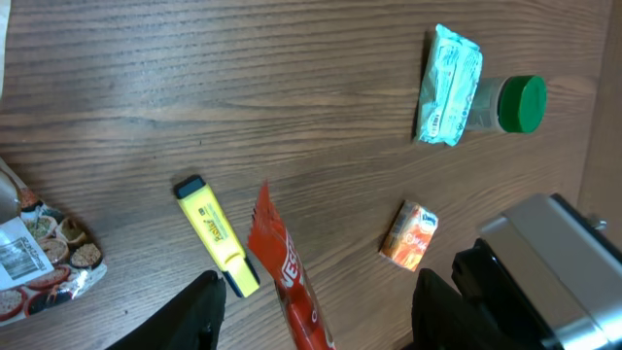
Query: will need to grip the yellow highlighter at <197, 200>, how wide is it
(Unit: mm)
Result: It's about 24mm across.
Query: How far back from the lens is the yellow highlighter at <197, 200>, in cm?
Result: Around 23.8cm.
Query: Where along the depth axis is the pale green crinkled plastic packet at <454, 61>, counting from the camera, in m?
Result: Somewhere near 0.358m.
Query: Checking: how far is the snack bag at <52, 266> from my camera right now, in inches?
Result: The snack bag at <52, 266> sits about 7.3in away.
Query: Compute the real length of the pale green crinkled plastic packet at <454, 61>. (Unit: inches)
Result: I'd guess 4.9in.
